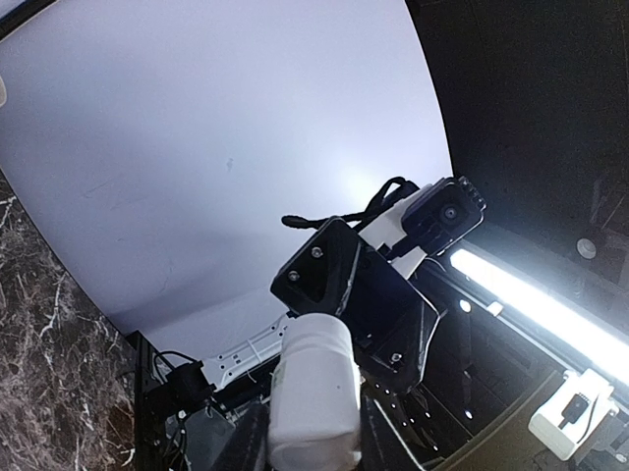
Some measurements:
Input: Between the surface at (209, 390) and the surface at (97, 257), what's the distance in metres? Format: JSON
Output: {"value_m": 0.369}
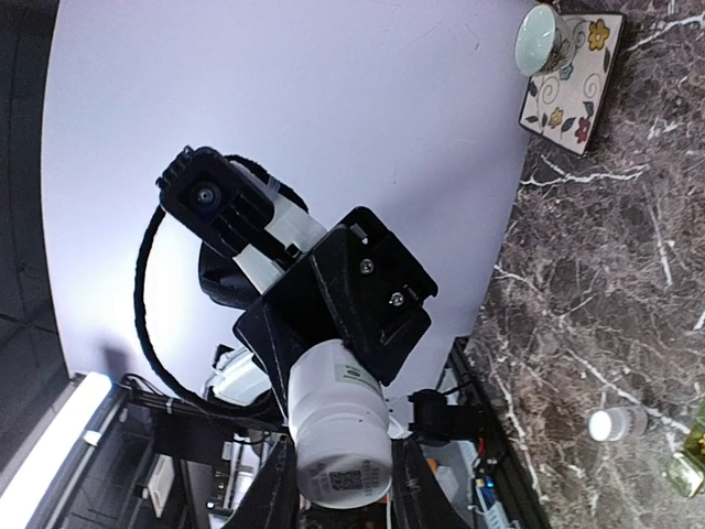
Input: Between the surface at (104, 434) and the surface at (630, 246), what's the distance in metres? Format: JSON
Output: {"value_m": 0.939}
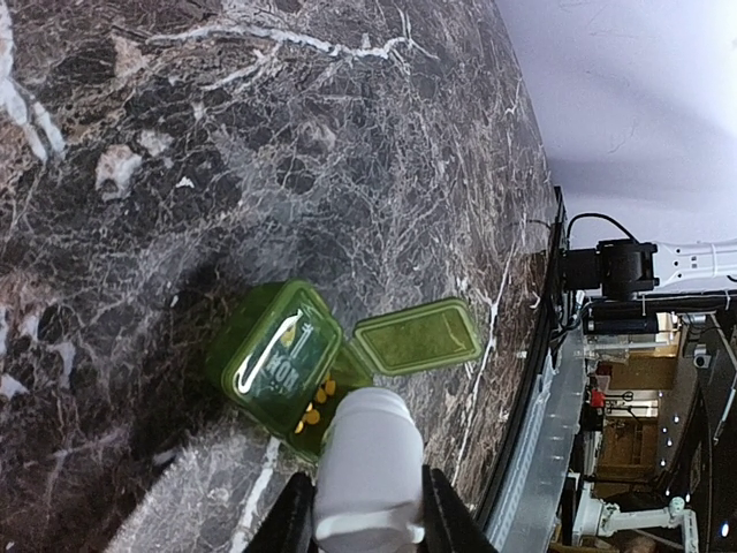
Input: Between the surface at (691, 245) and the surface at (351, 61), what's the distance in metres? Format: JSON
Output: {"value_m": 0.529}
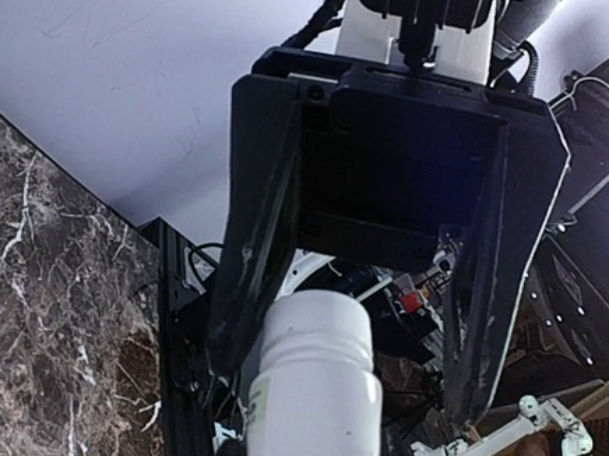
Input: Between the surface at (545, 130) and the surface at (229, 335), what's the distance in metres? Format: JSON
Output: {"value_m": 0.104}
